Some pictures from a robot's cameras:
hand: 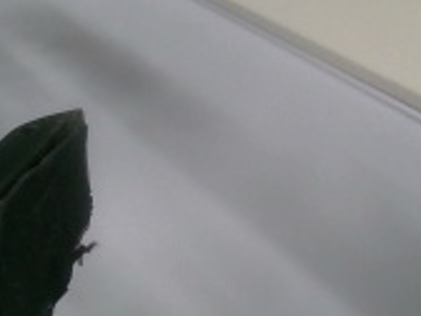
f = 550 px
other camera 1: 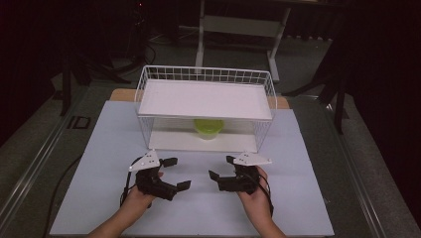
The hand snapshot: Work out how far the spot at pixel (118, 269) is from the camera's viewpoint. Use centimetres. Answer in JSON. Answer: {"answer_cm": 20.6}
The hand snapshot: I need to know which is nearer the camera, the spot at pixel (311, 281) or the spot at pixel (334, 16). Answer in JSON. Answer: {"answer": "spot at pixel (311, 281)"}
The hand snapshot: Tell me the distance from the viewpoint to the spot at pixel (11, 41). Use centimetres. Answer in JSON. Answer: {"answer_cm": 31.0}
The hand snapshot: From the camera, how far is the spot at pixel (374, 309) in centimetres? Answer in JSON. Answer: {"answer_cm": 18.0}
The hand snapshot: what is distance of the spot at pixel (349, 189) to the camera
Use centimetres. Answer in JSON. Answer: {"answer_cm": 21.0}
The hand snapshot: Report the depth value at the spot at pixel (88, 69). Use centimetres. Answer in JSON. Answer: {"answer_cm": 28.2}
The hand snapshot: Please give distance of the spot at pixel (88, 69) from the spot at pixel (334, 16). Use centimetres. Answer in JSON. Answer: {"answer_cm": 12.7}
